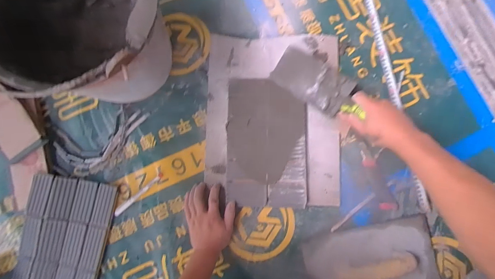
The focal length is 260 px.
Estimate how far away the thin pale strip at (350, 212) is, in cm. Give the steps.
Opposite edges: (330, 231), (374, 193)
Real span ≈ 13.7 cm
Span in the image = √((374 − 330)² + (231 − 193)²) = 58 px
Distance = focal length × real span / span in the image = 260 × 13.7 / 58 = 61.4 cm
